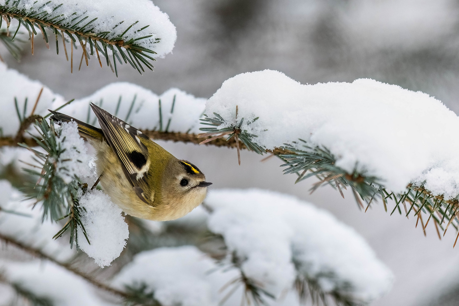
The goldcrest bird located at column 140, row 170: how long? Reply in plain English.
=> End to end, the goldcrest bird located at column 140, row 170 spans about 9.3 centimeters.
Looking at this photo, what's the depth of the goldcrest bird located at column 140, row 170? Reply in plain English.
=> Along the camera's viewing axis, the goldcrest bird located at column 140, row 170 is 21.3 centimeters out.
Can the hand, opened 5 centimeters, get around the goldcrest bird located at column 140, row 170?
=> yes
